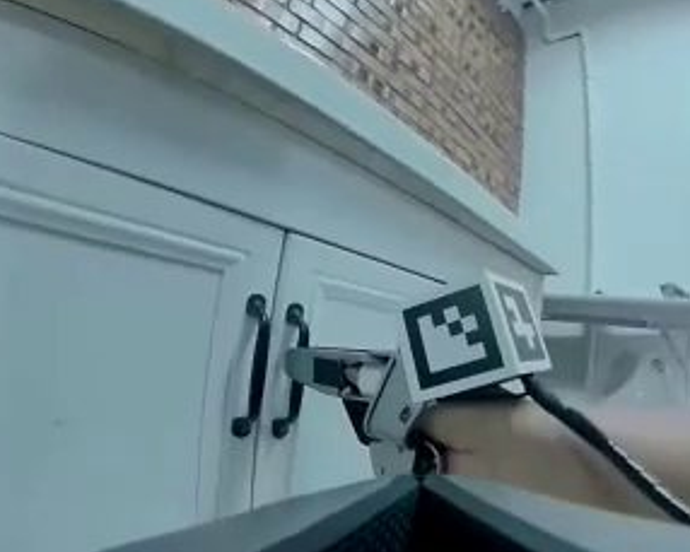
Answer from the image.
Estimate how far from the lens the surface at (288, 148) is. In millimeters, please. 331 mm
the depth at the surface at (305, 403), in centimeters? 34.7 cm
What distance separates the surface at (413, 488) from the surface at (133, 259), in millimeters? 248 mm
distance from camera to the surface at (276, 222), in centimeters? 32.9 cm
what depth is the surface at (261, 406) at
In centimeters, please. 31.7 cm
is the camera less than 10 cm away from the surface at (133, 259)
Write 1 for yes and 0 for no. 0
